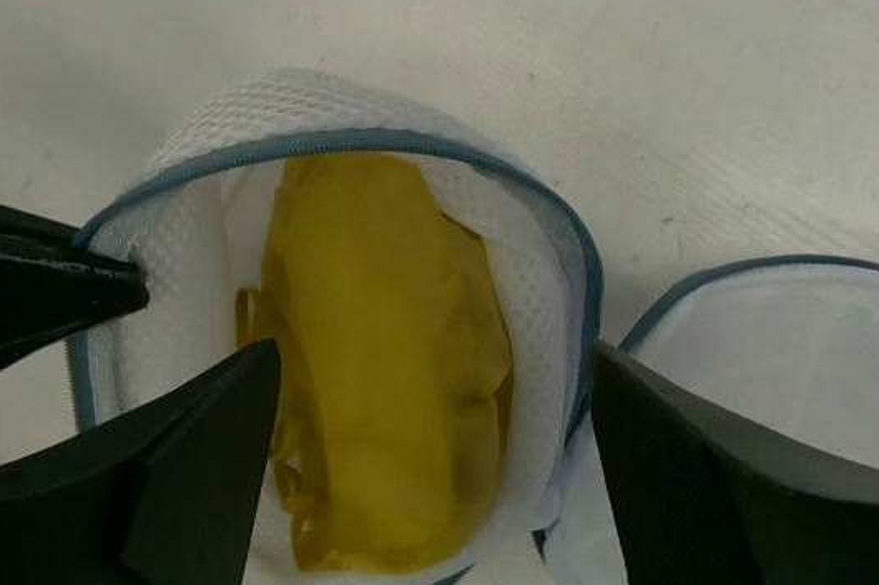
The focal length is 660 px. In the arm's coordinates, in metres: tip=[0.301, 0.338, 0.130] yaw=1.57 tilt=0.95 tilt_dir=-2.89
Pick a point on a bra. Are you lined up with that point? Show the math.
Bra: at (379, 298)
Where the gripper would land, going straight down: (462, 328)
Error right in the picture ≈ -0.023 m
Error up in the picture ≈ 0.008 m
Picture right, in the arm's axes = (cos(yaw), sin(yaw)) = (cos(1.57), sin(1.57)) = (0.001, 1.000)
Picture up, in the arm's axes = (-sin(yaw), cos(yaw)) = (-1.000, 0.001)
Move = error right * picture right + error up * picture up = -0.023 * (0.001, 1.000) + 0.008 * (-1.000, 0.001) = (-0.008, -0.023) m
Target = tip + move = (0.301, 0.338) + (-0.008, -0.023) = (0.293, 0.315) m
Length of the move = sqrt((-0.008)^2 + (-0.023)^2) = 0.024 m
Lined up (within 0.02 m)? 0.024 >= 0.02, so no
